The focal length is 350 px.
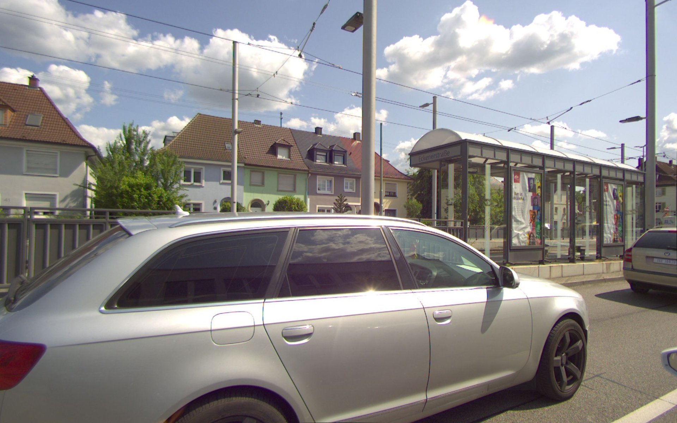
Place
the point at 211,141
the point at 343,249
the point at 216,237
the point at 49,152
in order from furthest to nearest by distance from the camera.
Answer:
1. the point at 211,141
2. the point at 49,152
3. the point at 343,249
4. the point at 216,237

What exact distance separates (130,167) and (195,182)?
4.74 metres

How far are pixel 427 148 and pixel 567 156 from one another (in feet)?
13.5

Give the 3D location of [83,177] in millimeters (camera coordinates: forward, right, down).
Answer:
(25786, -19119, -2577)

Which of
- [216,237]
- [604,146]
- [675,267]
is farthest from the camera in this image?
[604,146]

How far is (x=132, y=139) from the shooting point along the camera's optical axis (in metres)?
24.9

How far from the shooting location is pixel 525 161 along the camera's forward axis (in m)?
8.43

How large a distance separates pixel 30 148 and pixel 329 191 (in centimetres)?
2321

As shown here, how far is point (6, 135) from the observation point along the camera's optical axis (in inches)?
889

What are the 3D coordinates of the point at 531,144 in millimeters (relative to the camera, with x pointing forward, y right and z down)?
(9049, 4958, -1737)

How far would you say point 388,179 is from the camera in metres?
39.1

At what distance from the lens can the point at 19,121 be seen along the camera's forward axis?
24.2 metres

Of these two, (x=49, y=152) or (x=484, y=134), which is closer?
(x=484, y=134)

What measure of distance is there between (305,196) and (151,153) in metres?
13.8

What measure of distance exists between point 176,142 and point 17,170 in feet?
33.4

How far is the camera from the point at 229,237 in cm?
186

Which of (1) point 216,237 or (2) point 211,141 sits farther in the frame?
(2) point 211,141

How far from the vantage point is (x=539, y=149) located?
903 cm

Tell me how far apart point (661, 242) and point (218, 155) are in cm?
2852

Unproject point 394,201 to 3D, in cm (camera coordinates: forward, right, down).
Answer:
(3949, 601, -137)

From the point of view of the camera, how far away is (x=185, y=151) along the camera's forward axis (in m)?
28.1

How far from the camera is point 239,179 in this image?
30508mm
